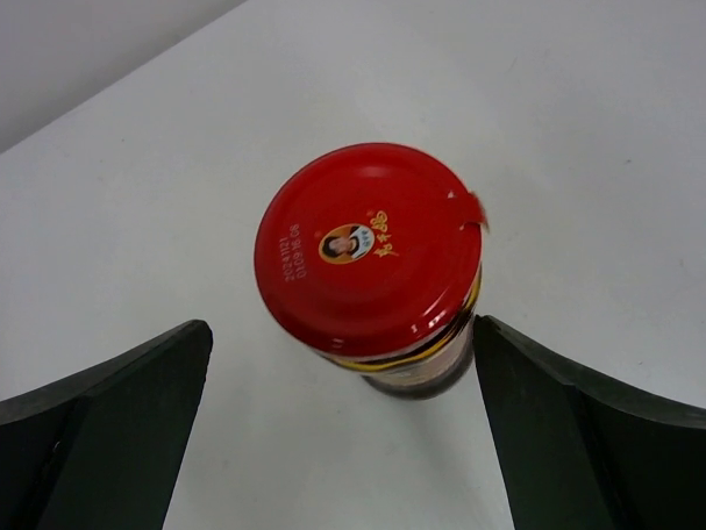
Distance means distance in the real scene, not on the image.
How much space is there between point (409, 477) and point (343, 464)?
3.4 centimetres

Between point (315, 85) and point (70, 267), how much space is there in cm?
22.0

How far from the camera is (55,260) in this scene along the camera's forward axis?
13.17 inches

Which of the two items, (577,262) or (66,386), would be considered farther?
(577,262)

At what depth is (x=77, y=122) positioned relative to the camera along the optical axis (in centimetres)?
38.9

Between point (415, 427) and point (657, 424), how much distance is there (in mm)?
179

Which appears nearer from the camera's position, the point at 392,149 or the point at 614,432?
the point at 614,432

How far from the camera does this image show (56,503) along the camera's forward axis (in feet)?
0.244

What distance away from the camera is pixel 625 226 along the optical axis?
241 millimetres

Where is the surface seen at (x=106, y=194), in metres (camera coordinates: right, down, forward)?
(-0.186, -0.053, 0.347)

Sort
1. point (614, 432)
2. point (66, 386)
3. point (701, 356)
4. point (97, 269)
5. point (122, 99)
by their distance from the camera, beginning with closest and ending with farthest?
point (614, 432)
point (66, 386)
point (701, 356)
point (97, 269)
point (122, 99)

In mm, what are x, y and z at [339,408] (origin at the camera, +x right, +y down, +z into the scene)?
(-7, 76, 243)

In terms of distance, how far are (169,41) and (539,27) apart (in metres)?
0.316

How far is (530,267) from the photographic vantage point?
0.245 m

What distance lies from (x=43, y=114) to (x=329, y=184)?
0.408 metres

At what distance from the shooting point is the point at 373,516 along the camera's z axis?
219 millimetres

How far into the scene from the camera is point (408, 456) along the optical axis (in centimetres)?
22.5

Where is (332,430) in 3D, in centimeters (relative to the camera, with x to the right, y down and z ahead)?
(-1.1, 8.7, 23.9)

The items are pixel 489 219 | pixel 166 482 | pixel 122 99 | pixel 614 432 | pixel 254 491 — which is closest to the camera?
pixel 614 432

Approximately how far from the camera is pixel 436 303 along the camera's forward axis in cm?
11.6

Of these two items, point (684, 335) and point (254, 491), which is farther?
point (254, 491)

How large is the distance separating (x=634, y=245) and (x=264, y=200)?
8.65 inches

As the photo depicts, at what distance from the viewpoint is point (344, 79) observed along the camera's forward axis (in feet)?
1.084
